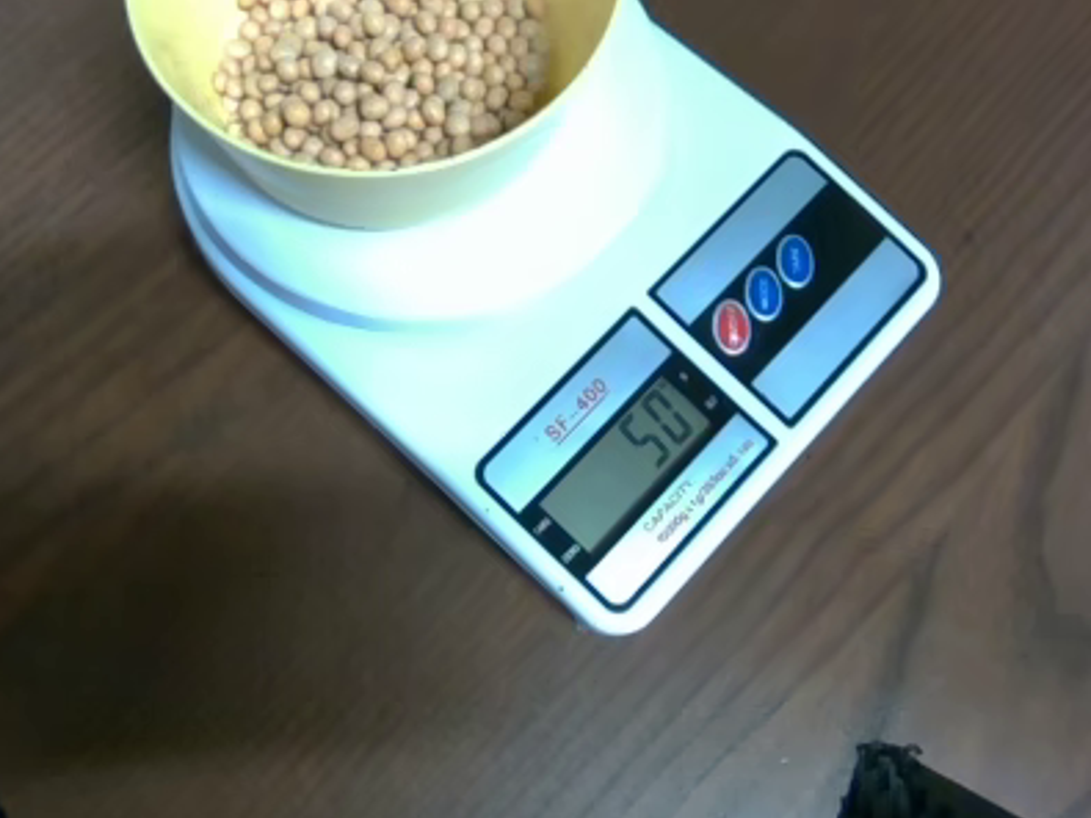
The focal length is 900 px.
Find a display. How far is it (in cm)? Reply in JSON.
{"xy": [653, 438], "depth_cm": 24.7}
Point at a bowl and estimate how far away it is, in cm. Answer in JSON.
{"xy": [186, 48], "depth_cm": 22.0}
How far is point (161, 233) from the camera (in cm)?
28.3
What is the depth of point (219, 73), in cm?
23.6
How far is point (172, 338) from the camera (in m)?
0.27
